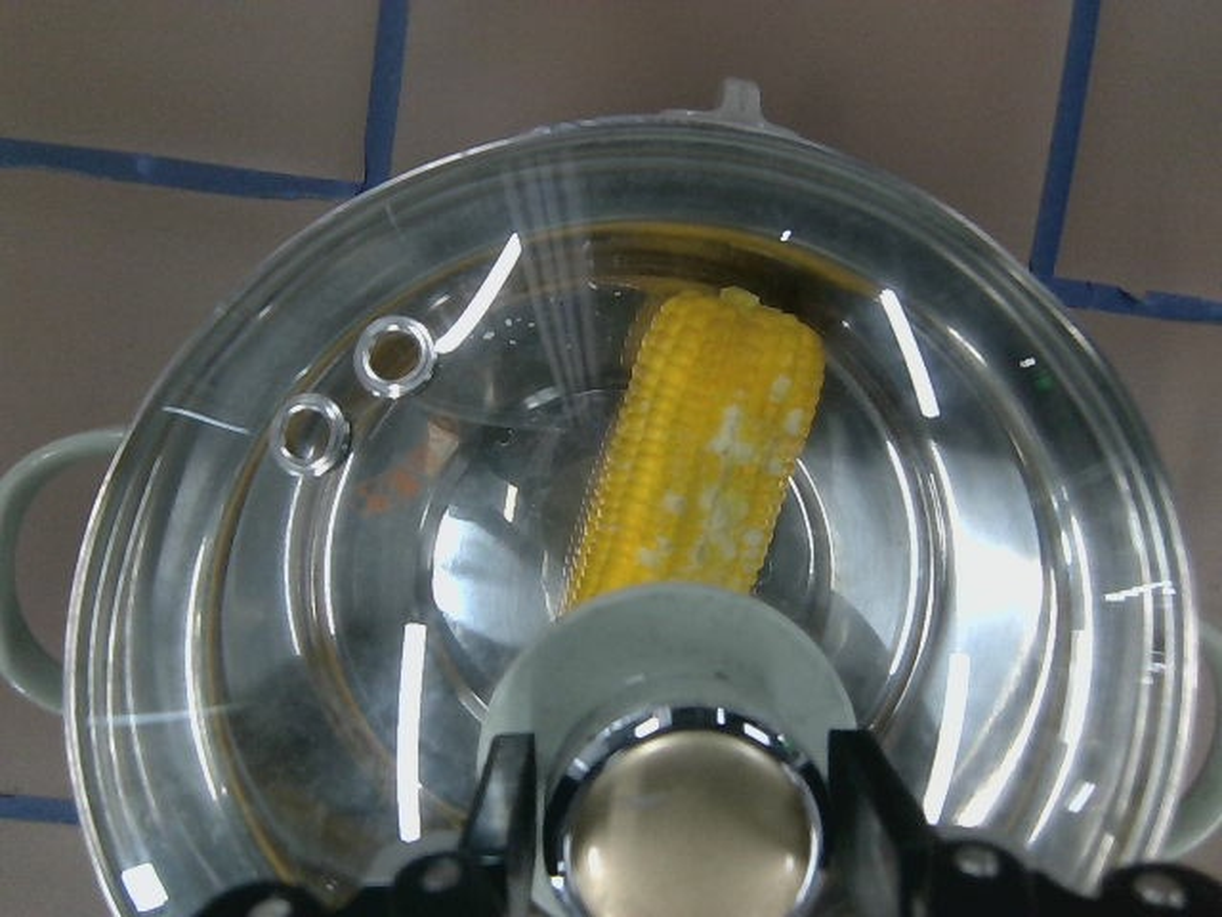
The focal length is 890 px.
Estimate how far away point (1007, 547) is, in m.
0.229
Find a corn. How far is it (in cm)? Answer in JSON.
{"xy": [715, 419], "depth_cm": 22.8}
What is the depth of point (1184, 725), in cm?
20.0
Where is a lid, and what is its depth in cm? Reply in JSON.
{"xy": [337, 516], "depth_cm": 24.1}
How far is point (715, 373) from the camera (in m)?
0.227
